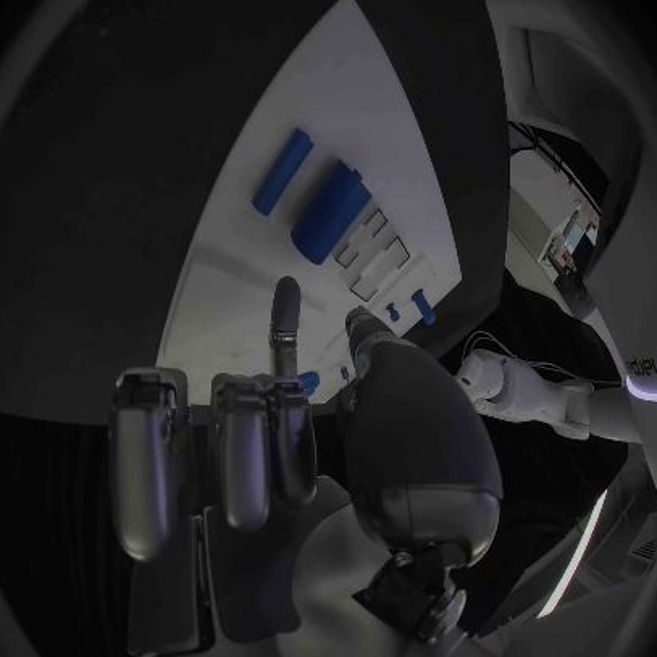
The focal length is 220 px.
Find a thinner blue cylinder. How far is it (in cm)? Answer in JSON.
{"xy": [343, 199], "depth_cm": 13.0}
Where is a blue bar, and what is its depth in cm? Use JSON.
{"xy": [299, 144], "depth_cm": 10.7}
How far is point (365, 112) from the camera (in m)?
0.113
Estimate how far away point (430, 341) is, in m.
0.514
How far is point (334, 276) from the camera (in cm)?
22.6
